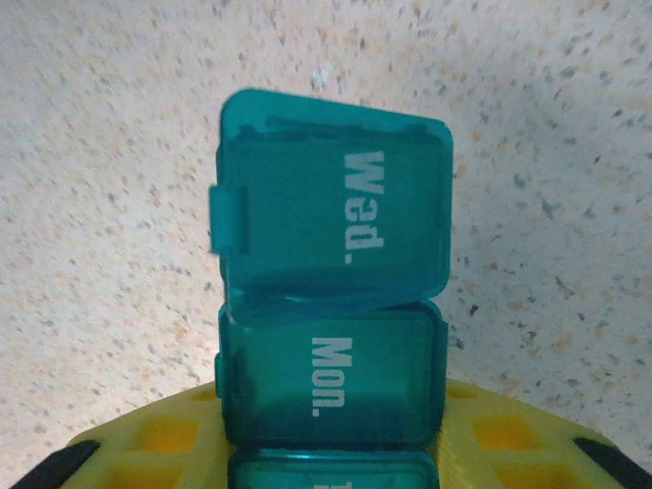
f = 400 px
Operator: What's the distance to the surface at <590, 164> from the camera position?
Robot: approx. 0.115 m
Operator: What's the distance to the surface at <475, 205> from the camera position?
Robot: approx. 0.127 m
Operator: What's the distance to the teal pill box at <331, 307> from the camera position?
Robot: approx. 0.068 m
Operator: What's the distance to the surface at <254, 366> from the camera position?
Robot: approx. 0.069 m
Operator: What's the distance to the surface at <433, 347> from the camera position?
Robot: approx. 0.069 m
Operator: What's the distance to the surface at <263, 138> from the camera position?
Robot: approx. 0.066 m
